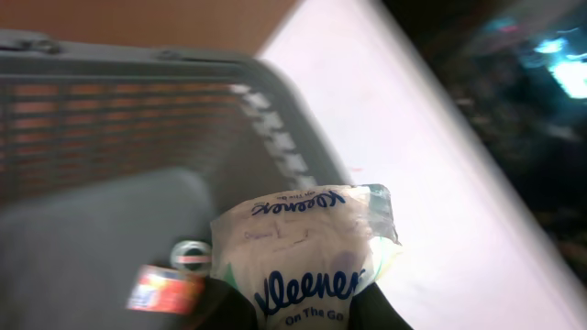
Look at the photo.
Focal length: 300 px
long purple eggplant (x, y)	Long purple eggplant not found.
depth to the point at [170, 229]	0.460m.
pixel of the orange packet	[164, 286]
